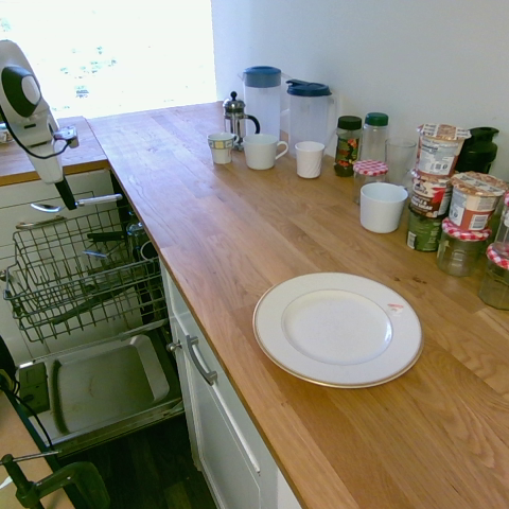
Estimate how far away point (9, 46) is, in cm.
75.3
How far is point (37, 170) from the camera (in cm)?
81.1
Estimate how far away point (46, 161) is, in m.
0.810
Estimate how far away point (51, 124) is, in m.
0.839
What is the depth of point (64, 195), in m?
0.936
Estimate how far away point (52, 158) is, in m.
0.813
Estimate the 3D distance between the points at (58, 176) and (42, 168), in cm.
3.2
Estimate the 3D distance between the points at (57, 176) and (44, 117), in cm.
12.2
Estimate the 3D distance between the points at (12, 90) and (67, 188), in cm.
26.1
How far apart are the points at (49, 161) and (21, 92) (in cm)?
13.8
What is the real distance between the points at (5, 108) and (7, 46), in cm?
13.7
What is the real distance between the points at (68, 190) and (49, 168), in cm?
12.0
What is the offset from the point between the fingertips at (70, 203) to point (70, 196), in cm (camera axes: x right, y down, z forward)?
1.0, -1.2, -2.0
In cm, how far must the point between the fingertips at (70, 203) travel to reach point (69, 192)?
3.6
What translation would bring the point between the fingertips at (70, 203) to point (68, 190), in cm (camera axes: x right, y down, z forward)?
1.1, -2.5, -3.1
